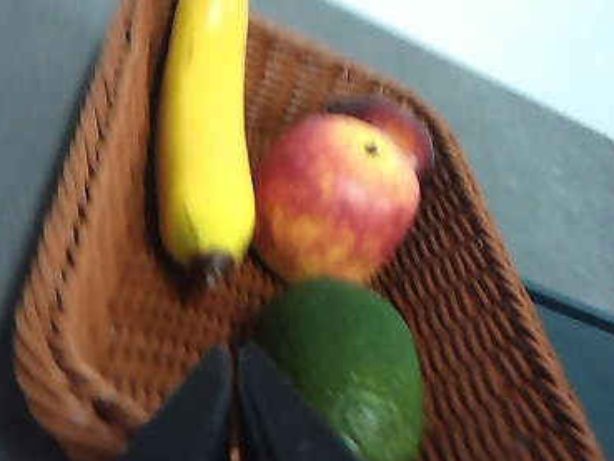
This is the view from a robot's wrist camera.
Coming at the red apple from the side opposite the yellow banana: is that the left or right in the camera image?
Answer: right
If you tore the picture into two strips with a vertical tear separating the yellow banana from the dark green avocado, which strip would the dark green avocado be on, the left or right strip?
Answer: right
